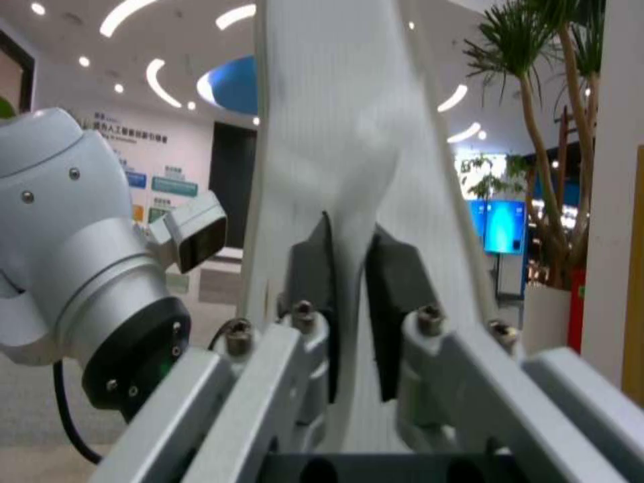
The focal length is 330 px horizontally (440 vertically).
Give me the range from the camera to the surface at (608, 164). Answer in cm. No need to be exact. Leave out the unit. 142
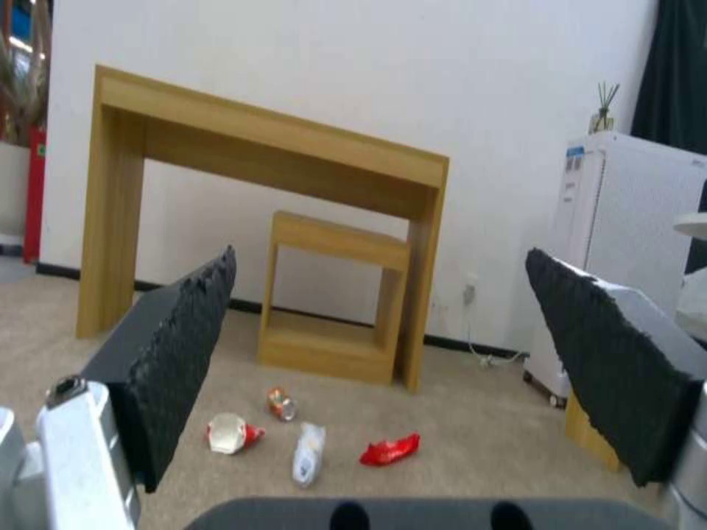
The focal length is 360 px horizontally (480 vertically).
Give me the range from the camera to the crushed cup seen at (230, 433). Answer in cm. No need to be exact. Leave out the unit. 97
